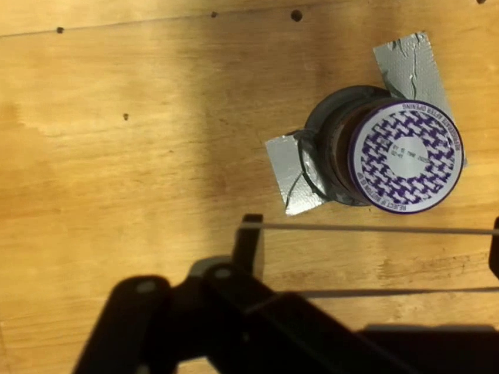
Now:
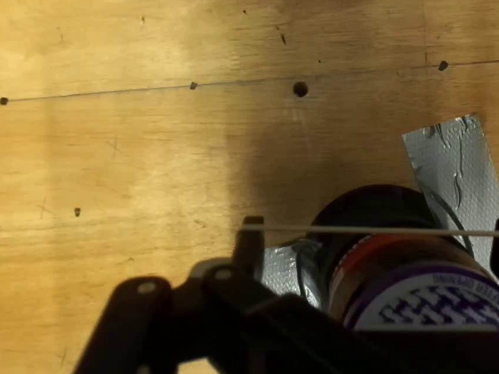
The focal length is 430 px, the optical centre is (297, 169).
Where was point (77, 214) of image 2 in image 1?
[125, 119]
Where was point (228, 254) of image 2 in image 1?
[246, 144]
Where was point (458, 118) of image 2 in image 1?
[412, 35]
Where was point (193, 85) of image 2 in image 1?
[213, 14]
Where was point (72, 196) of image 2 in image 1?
[121, 104]
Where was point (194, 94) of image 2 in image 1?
[215, 21]
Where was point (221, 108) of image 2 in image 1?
[236, 31]
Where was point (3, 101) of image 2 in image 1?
[59, 30]
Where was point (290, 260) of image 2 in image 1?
[293, 144]
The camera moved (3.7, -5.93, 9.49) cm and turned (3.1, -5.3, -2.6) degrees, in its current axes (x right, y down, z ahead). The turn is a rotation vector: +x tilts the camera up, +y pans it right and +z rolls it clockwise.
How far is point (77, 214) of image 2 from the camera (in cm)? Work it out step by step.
Same point in image 1: (125, 119)
Lens distortion: small
Without the rotation = (125, 119) rotated by (-3.1, 5.3, 2.6) degrees = (172, 137)
Shift in x = 172 - 77 = 95 px
Pixels from centre = 172 - 297 = -125 px
Depth = (focal length × move right - pixels from centre × move ahead) / shift = (430 × 3.7 - (-125) × 9.49) / 95 = (1591 - (-1186.25)) / 95 = 2777.25 / 95 = 29.2 cm
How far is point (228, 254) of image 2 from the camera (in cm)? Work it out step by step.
Same point in image 1: (246, 144)
Lens distortion: small
Without the rotation = (246, 144) rotated by (-3.1, 5.3, 2.6) degrees = (287, 166)
Shift in y = 166 - 254 = -88 px
Pixels from centre = 166 - 169 = -3 px
Depth = (focal length × move down - pixels from centre × move ahead) / shift = (430 × (-5.93) - (-3) × 9.49) / (-88) = (-2549.9 - (-28.47)) / (-88) = -2521.43 / (-88) = 28.7 cm
